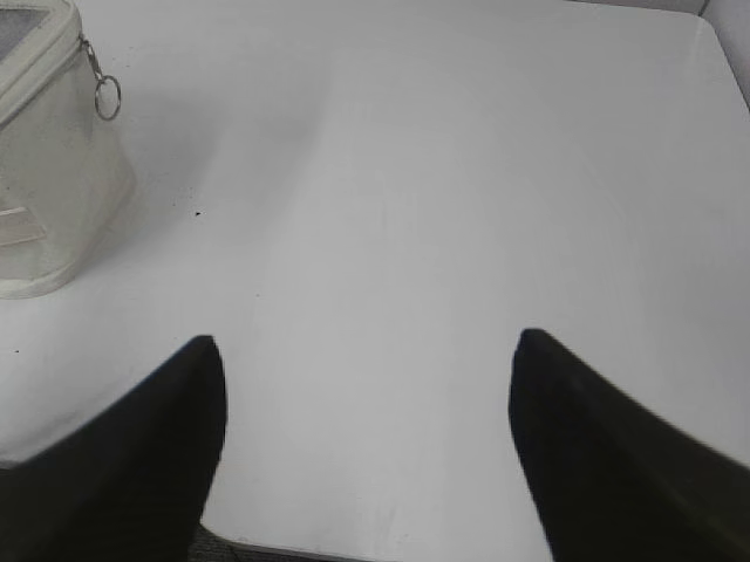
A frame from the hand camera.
Tell me whether the bag at [66, 172] is left or right of the end effector.

left

How far away along the pointing direction is the bag at [66, 172] from the gripper fingertips, in centimeters?

around 25 centimeters

